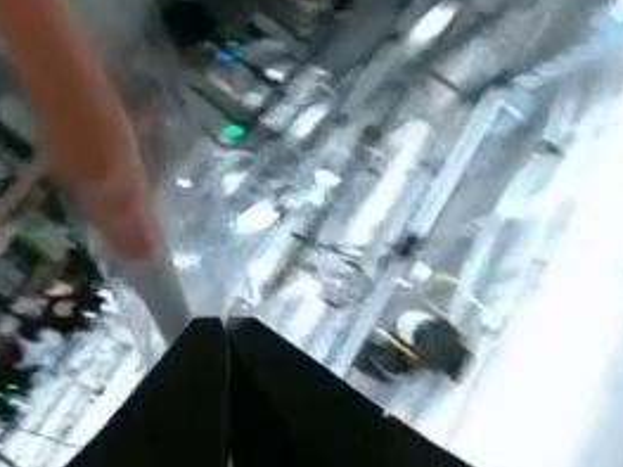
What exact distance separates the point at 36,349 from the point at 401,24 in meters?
3.52

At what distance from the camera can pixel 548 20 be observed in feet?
17.20

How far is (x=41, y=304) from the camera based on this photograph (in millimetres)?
2724

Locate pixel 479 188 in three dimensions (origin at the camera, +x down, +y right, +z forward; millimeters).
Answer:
(-270, 961, 4850)

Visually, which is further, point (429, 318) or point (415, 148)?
point (415, 148)

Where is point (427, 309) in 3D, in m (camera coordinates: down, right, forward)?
(0.406, 0.592, 4.339)

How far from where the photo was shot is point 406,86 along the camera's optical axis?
17.547 ft

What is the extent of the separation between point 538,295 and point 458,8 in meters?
2.18

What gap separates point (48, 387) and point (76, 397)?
11.7 centimetres

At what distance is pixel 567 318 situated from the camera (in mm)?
3822

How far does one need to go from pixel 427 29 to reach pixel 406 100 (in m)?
0.48

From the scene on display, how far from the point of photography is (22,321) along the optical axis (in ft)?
8.78

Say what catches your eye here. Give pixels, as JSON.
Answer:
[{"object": "orange-handled toothbrush", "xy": [50, 46]}]

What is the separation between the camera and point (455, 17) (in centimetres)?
529.1

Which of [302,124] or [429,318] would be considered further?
[302,124]

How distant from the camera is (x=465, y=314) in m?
4.24

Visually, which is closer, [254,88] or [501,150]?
[501,150]

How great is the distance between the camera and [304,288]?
4.91 m
